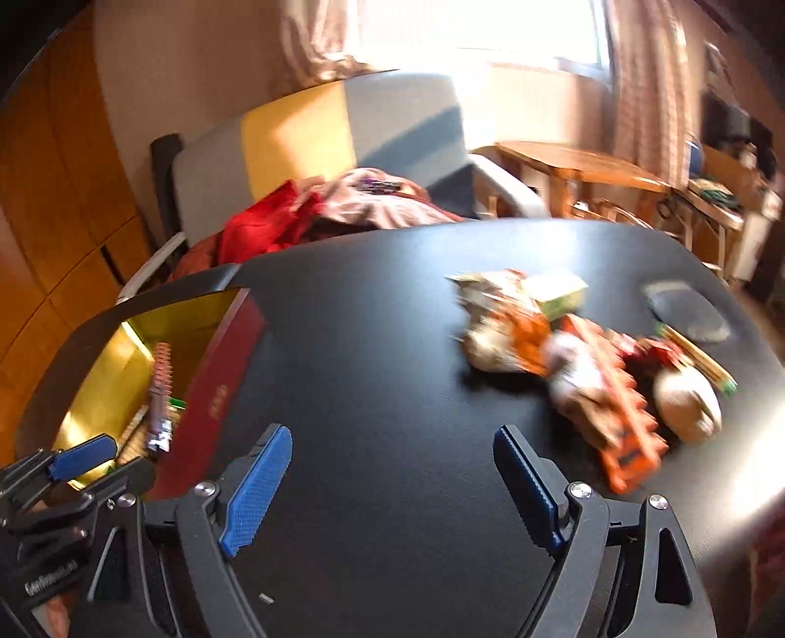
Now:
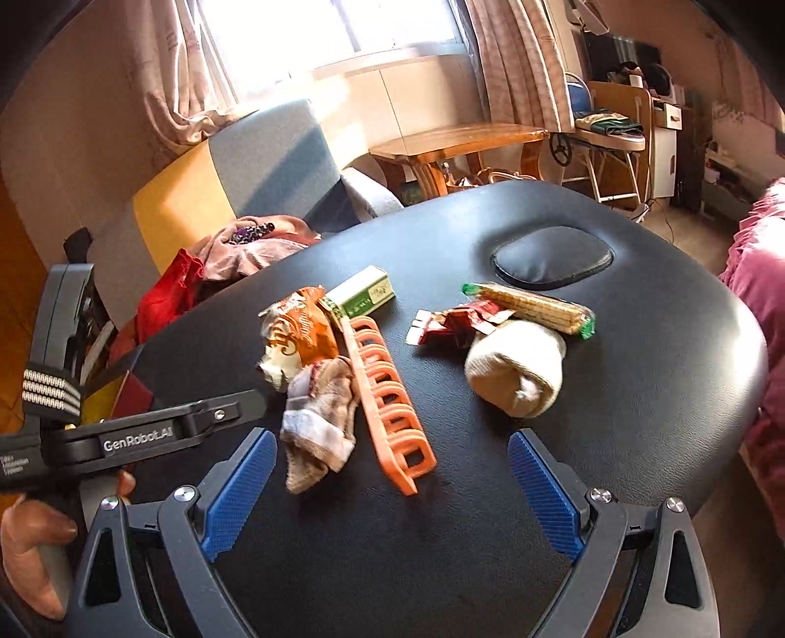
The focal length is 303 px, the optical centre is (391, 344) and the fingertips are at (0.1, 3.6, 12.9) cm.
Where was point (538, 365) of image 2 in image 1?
[712, 408]
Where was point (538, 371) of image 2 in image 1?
[713, 412]
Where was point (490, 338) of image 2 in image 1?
[683, 375]
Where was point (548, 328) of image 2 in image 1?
[706, 378]
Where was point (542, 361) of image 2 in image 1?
[712, 406]
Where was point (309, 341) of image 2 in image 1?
[525, 326]
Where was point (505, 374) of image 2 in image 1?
[693, 408]
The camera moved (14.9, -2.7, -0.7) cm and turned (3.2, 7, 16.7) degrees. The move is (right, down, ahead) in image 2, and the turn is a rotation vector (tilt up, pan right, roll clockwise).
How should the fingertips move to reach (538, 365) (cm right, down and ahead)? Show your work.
Same point in image 1: (712, 408)
Lens distortion: too large to triangulate
Estimated depth ~ 16.2 cm
Right of the camera ~ 8.6 cm
Down from the camera ~ 1.2 cm
From the fingertips = (right, down, depth) - fingertips = (8.6, 1.2, 16.2) - (0.1, 3.6, 12.9) = (8.5, -2.4, 3.3) cm
Would closing now pinch that exact spot? no
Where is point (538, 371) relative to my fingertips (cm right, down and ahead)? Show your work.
Same point in image 1: (713, 412)
Lens distortion: too large to triangulate
Estimated depth ~ 15.8 cm
Right of the camera ~ 8.4 cm
Down from the camera ~ 1.6 cm
From the fingertips = (right, down, depth) - fingertips = (8.4, 1.6, 15.8) - (0.1, 3.6, 12.9) = (8.3, -2.0, 2.9) cm
Would closing now pinch that exact spot? no
